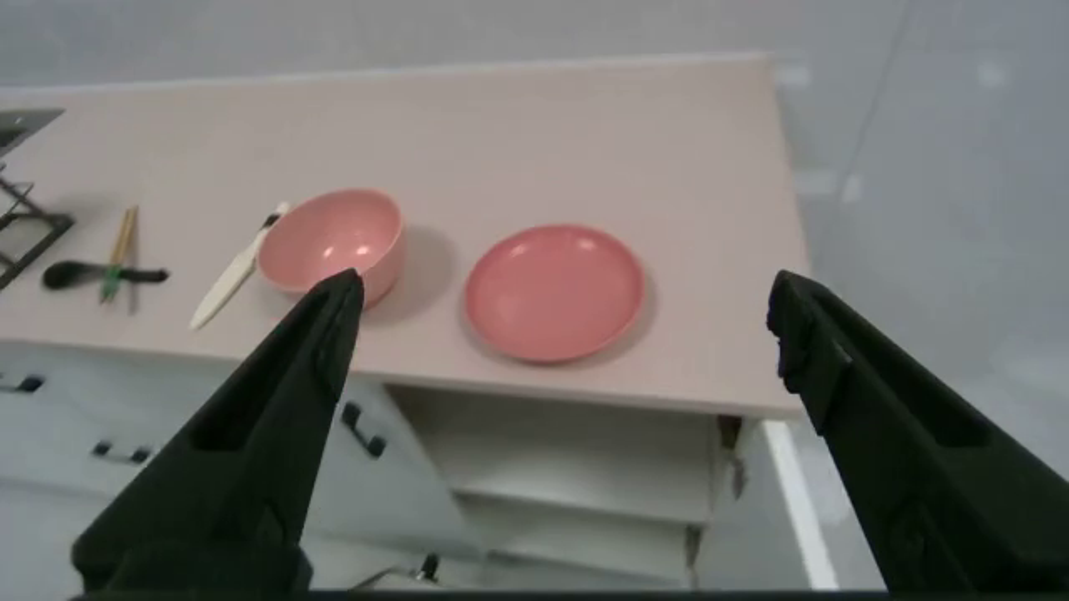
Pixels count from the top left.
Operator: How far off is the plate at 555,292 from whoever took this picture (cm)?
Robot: 53.5 centimetres from the camera.
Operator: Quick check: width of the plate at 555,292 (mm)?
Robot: Around 170 millimetres, I'd say.
